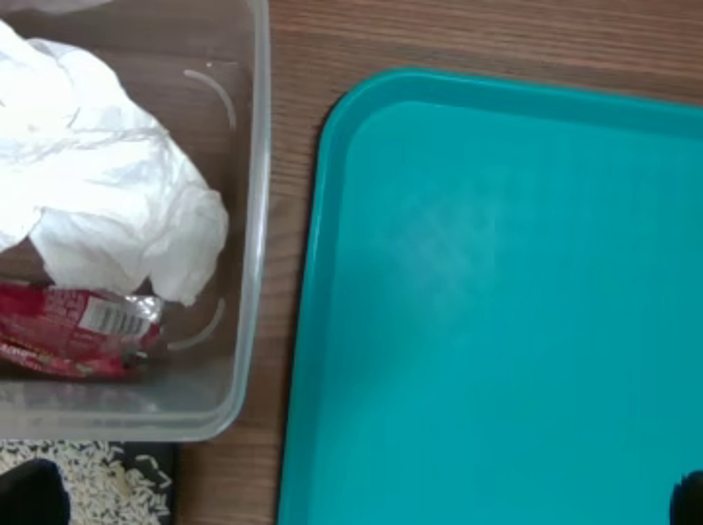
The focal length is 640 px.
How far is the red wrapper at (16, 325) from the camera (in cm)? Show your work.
Actual span ≈ 3.8 cm
Edge pixels: (10, 360), (24, 284)
Span in the image = √((24 - 10)² + (360 - 284)²) = 77 px
Depth = focal length · actual span / span in the image = 640 · 3.8 / 77 = 31.6 cm
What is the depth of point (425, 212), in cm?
34.3
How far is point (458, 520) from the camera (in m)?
0.35
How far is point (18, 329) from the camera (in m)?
0.30
